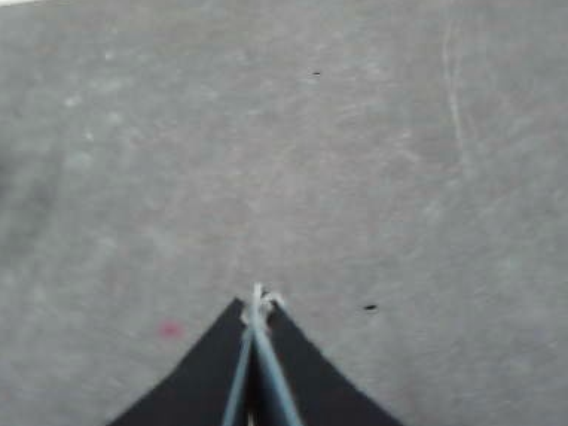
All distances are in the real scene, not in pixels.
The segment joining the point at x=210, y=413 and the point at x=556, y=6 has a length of 0.53 meters.
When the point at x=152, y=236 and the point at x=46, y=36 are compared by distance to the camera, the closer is the point at x=152, y=236.
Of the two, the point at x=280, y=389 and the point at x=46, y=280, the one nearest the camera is the point at x=280, y=389.
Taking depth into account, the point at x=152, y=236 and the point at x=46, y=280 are 0.06 meters apart.
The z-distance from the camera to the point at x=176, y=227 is 0.36 meters.
